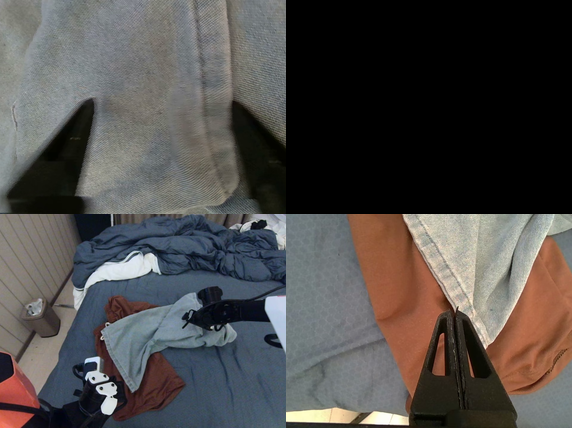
Please tell me whether the denim hem at (459, 294) or the brown cloth at (399, 288) is farther from the camera.
brown cloth

What's the z-distance of pixel (507, 249) from the camera? (Unit: millimeters) Leave out the unit.
178

What's the depth of pixel (319, 382) in this frame? (Unit: millimeters) Leave out the unit.
217

Is pixel (383, 294) less than 120 millimetres away from where the picture was taken? Answer yes or no.
no

Does pixel (472, 314) fall at a range of less than 320 millimetres from the camera? Answer yes or no.
yes

nearer the camera? pixel (385, 264) or pixel (536, 243)
pixel (536, 243)

Compute the depth of pixel (303, 348) in camera coordinates. (Unit: millimeters) Leave out the unit.
206

